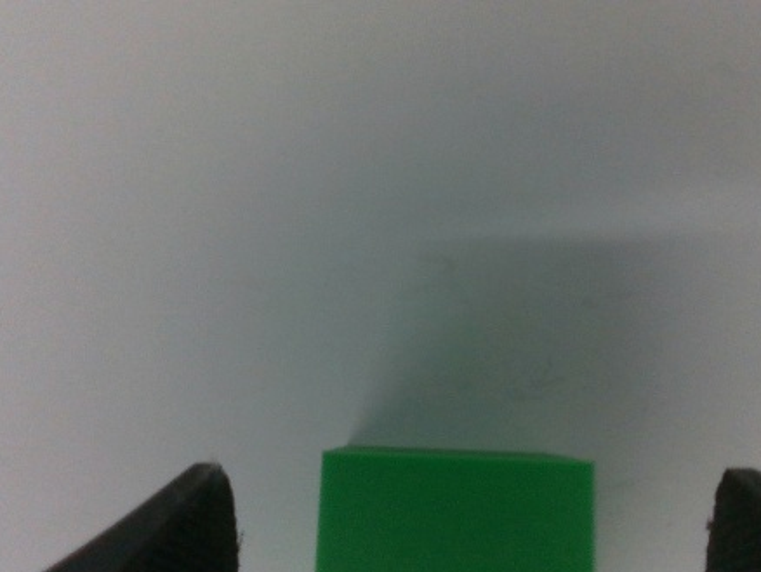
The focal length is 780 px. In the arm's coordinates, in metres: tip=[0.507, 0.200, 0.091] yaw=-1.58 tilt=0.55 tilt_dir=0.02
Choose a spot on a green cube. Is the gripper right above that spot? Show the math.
Green cube: at (456, 529)
Spot straight below the gripper: (470, 511)
Gap right in the image ≈ -0.003 m
Gap up in the image ≈ -0.003 m
Image right, in the arm's axes = (cos(yaw), sin(yaw)) = (cos(-1.58), sin(-1.58)) = (-0.009, -1.000)
Image up, in the arm's axes = (-sin(yaw), cos(yaw)) = (1.000, -0.009)
Move = gap right * image right + gap up * image up = -0.003 * (-0.009, -1.000) + (-0.003) * (1.000, -0.009) = (-0.003, 0.003) m
Goal = tip + move = (0.507, 0.200) + (-0.003, 0.003) = (0.504, 0.203) m
Length of the move = sqrt((-0.003)^2 + 0.003^2) = 0.004 m
Lined up (within 0.02 m)? 0.004 < 0.02, so yes
